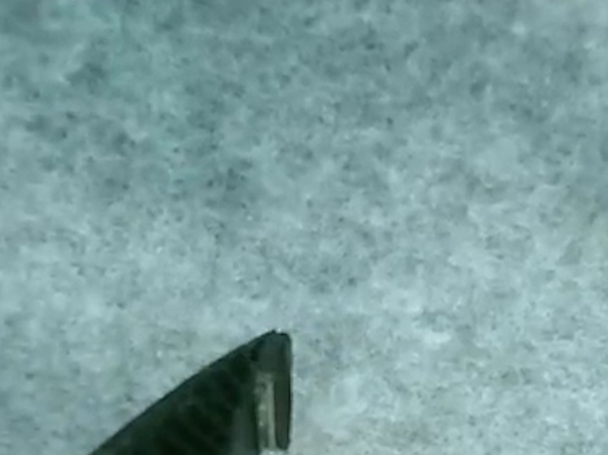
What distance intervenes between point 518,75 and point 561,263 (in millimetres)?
38

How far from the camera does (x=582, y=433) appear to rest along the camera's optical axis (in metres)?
0.152

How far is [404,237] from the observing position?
13.7 cm

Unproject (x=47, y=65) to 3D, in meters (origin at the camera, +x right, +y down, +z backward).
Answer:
(-0.044, -0.028, -0.129)

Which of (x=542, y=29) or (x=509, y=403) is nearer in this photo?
(x=542, y=29)

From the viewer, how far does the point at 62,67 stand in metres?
0.129

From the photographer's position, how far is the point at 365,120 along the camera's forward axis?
12.9 centimetres

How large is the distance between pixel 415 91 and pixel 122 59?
0.167 feet

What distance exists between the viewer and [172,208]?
138 mm

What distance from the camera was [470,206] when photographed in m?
0.134

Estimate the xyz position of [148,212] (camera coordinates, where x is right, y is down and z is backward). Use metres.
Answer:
(-0.029, -0.003, -0.138)

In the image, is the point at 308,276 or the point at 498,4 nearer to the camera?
the point at 498,4

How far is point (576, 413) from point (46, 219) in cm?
11.3

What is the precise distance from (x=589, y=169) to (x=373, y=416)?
67 millimetres

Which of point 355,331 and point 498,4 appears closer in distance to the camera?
point 498,4

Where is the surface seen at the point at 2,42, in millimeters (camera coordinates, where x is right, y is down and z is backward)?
(-51, -32, -128)

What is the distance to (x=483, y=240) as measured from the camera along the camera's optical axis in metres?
0.137

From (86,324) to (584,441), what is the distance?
106mm

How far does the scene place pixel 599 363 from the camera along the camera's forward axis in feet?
0.479

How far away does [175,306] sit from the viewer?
0.478 ft

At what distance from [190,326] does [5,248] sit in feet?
0.123
